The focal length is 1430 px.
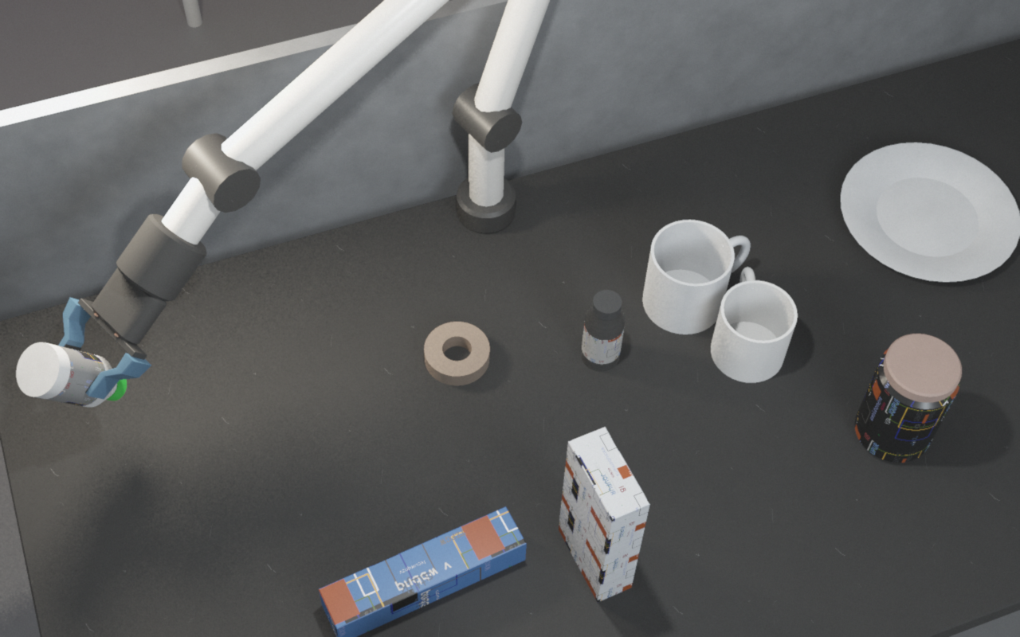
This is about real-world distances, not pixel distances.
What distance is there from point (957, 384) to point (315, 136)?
71.5 centimetres

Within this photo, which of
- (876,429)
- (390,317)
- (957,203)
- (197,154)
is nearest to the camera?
(197,154)

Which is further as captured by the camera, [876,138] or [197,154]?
[876,138]

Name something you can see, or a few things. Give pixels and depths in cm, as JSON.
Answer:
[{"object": "bottle", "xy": [63, 375], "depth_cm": 132.9}, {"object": "mug", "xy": [689, 263], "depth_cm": 161.6}]

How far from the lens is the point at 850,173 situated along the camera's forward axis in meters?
1.699

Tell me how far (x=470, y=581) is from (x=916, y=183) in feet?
2.430

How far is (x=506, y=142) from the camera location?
5.070 feet

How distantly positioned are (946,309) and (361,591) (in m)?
0.733

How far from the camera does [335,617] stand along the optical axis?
4.401ft

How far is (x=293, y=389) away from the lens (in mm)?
1529

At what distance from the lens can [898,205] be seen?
1.688 m

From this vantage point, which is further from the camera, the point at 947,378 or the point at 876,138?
the point at 876,138

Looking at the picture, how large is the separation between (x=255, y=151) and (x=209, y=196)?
6.0 cm

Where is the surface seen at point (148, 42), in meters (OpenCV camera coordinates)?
(-0.689, -0.526, 2.717)

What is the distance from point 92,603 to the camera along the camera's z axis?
4.545 feet

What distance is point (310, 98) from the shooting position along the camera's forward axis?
1.336 meters

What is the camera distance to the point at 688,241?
5.196ft

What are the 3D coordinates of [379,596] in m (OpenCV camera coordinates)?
(-0.124, 0.265, 1.354)
